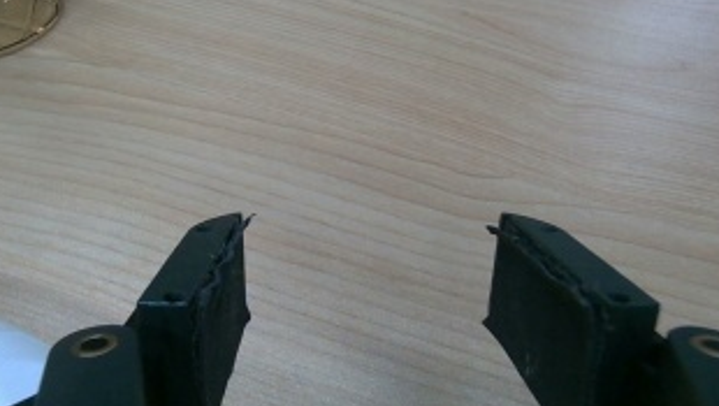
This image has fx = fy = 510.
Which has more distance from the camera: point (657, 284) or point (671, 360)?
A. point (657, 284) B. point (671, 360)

A.

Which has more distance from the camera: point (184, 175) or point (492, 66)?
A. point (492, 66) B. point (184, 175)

A.

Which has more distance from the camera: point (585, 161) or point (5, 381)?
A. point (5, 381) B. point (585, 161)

B.

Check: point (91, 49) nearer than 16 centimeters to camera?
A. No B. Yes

A.

